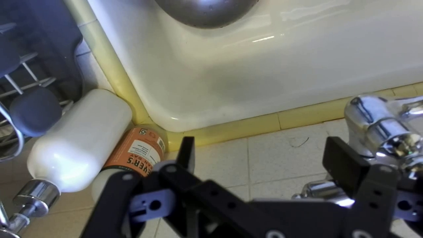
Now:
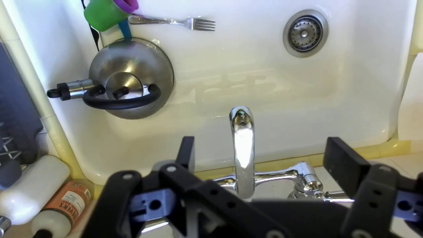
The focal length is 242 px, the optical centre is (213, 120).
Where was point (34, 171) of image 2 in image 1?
[82, 111]
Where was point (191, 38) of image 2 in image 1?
out of view
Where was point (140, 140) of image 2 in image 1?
[217, 70]
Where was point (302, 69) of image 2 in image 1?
out of view
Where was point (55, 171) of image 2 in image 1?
[112, 112]
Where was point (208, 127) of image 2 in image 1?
[320, 38]
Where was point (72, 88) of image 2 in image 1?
out of view
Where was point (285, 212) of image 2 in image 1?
on the gripper
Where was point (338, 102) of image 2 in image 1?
out of view
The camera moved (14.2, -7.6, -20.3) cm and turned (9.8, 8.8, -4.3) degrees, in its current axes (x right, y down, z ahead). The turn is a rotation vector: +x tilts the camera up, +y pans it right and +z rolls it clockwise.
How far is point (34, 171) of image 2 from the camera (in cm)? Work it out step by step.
Match in image 1: (82, 111)
Lens distortion: small
Corrected for the turn = (82, 111) rotated by (-9.8, -8.8, 4.3) degrees = (28, 141)
Disparity in y = 141 - 171 = -30 px
Pixels from centre = 141 - 120 = 21 px
Depth = (focal length × move down - pixels from centre × move ahead) / disparity = (242 × (-7.6) - 21 × (-20.3)) / (-30) = (-1839.2 - (-426.3)) / (-30) = -1412.9 / (-30) = 47.1 cm
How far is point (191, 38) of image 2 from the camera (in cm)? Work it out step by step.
Match in image 1: out of view, so can't triangulate
Estimated depth ≈ 59.8 cm
